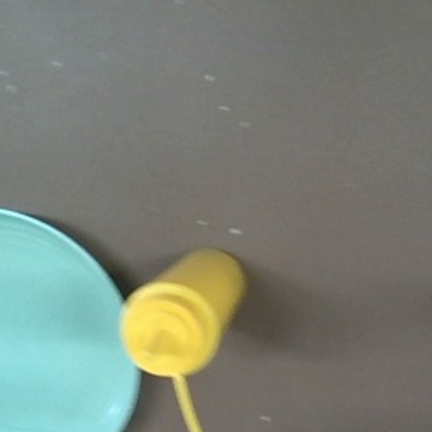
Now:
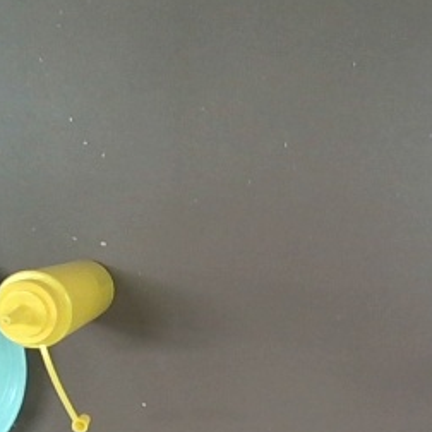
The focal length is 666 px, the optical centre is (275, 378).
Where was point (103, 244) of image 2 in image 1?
[236, 231]
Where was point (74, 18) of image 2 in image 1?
out of view
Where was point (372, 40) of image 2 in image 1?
out of view
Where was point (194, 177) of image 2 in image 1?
[353, 156]
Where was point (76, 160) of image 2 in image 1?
[212, 128]
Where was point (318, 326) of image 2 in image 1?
out of view
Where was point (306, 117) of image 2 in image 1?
out of view
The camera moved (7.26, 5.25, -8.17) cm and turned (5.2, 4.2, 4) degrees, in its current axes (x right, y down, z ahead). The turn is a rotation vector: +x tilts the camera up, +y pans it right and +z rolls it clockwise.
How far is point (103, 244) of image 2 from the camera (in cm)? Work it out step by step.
Same point in image 1: (236, 231)
Lens distortion: small
With the camera's turn undone = (236, 231) rotated by (-5.2, -4.2, -4) degrees = (180, 297)
Shift in x = 180 − 103 = 77 px
Pixels from centre = 180 − 275 = -95 px
Depth = (focal length × move right − pixels from centre × move ahead) ÷ shift = (666 × 7.26 − (-95) × (-8.17)) ÷ 77 = (4835.16 − 776.15) ÷ 77 = 4059.01 ÷ 77 = 52.7 cm
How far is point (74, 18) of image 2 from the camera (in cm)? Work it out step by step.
Same point in image 1: out of view, so can't triangulate
Estimated depth ≈ 48.8 cm
